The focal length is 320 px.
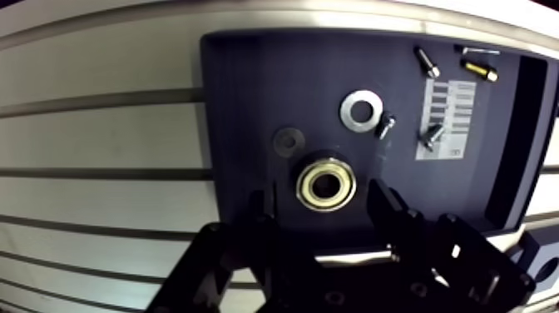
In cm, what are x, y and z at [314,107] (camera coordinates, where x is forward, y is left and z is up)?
(16.7, -2.5, 2.8)

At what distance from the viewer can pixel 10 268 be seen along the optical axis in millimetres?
251

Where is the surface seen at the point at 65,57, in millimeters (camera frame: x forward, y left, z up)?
(160, 124, 63)

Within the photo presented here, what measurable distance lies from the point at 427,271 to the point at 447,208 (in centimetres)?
13.1

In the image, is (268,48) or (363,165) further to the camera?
(363,165)

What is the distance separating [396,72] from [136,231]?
0.675 feet

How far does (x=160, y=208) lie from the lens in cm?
20.6

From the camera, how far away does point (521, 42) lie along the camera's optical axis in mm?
152

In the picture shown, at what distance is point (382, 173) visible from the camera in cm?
18.4

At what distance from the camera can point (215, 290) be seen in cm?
10.9

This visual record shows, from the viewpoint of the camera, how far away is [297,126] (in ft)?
0.564

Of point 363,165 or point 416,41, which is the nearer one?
point 416,41

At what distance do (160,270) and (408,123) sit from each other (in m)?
0.207

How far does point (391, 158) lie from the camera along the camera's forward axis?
0.179 m

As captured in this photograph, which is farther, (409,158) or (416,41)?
(409,158)

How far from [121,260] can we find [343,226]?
0.173 meters

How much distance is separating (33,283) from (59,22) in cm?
27.0

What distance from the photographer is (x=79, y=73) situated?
0.540ft

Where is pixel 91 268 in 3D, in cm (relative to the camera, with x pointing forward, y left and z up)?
(23.8, 15.5, -9.5)

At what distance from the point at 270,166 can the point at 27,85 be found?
0.567 feet

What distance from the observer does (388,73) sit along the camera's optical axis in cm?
15.8
